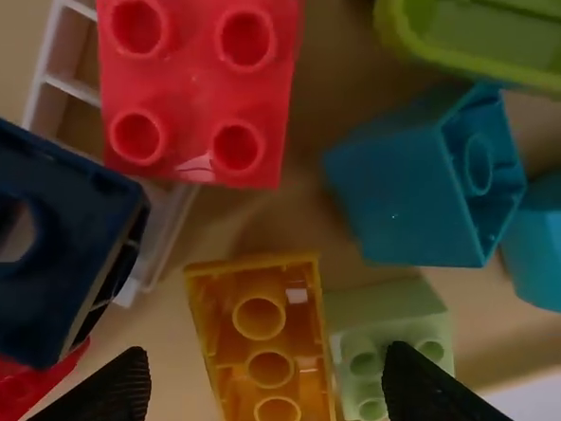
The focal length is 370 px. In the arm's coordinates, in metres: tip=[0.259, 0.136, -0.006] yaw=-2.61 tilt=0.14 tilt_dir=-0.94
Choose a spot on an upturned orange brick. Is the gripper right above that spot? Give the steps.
Upturned orange brick: pixel (269, 369)
Spot straight below the gripper: (267, 365)
Error right in the picture ≈ 0.001 m
Error up in the picture ≈ 0.003 m
Picture right, in the arm's axes = (cos(yaw), sin(yaw)) = (cos(-2.61), sin(-2.61)) = (-0.862, -0.507)
Picture up, in the arm's axes = (-sin(yaw), cos(yaw)) = (0.507, -0.862)
Move = error right · picture right + error up · picture up = 0.001 · (-0.862, -0.507) + 0.003 · (0.507, -0.862) = (0.001, -0.003) m
Target = tip + move = (0.259, 0.136) + (0.001, -0.003) = (0.260, 0.133) m
Distance to move = √(0.001² + (-0.003)²) = 0.003 m
Lined up (within 0.02 m)? 0.003 < 0.02, so yes
